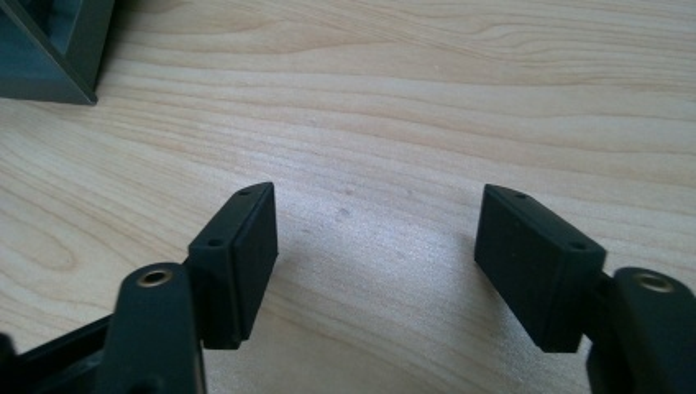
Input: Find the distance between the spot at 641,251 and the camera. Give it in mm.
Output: 106 mm.
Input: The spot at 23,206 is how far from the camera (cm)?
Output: 12.6 cm.
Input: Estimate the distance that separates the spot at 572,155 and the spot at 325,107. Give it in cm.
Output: 9.1 cm.
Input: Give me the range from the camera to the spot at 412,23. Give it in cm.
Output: 16.3 cm.
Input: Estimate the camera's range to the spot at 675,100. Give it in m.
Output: 0.133 m.
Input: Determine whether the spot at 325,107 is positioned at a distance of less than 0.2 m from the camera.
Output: Yes.
